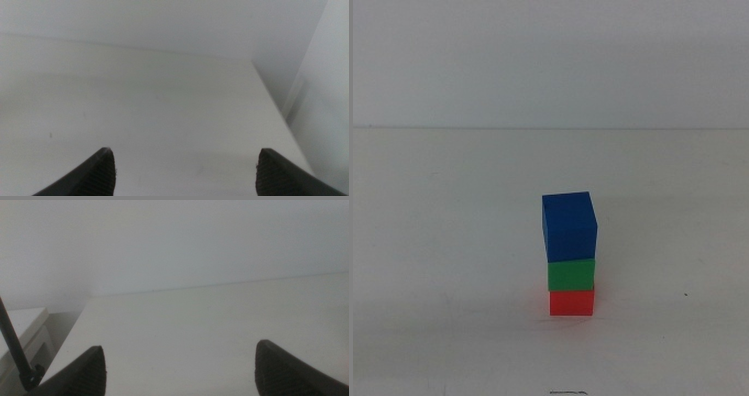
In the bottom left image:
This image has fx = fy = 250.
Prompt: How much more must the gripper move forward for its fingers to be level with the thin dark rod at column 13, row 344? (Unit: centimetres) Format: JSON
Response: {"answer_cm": 27.3}

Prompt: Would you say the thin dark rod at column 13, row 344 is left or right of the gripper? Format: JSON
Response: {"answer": "left"}

